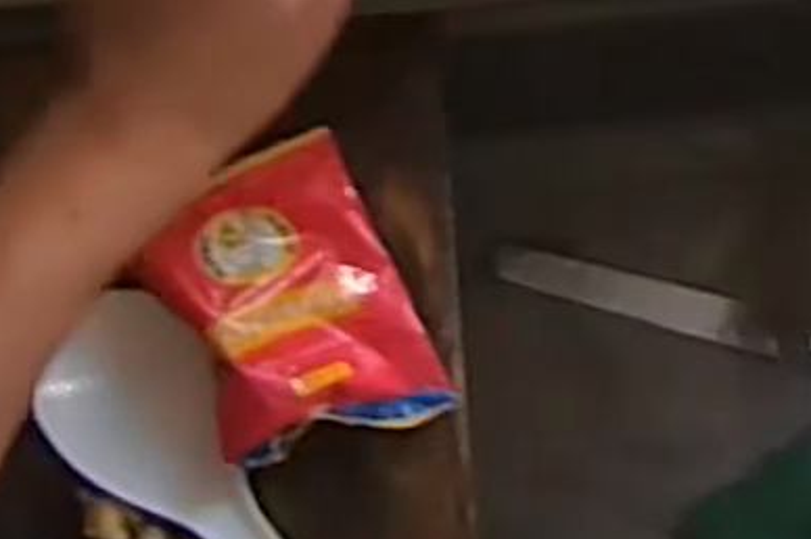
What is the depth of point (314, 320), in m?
0.485
